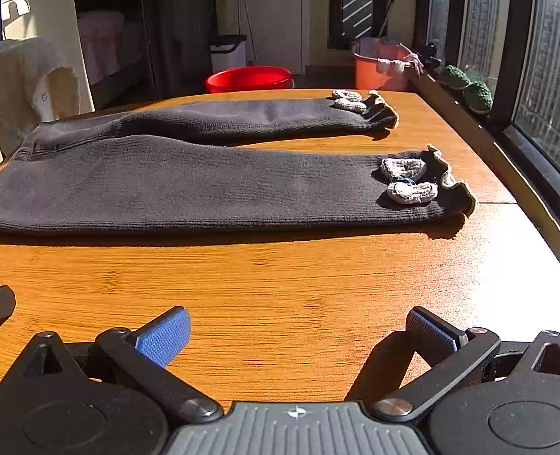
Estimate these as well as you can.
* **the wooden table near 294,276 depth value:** 7 inches
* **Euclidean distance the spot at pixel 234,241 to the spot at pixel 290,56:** 92 inches
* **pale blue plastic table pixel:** no pale blue plastic table visible
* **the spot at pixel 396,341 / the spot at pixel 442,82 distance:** 69 inches
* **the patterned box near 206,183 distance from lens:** not found
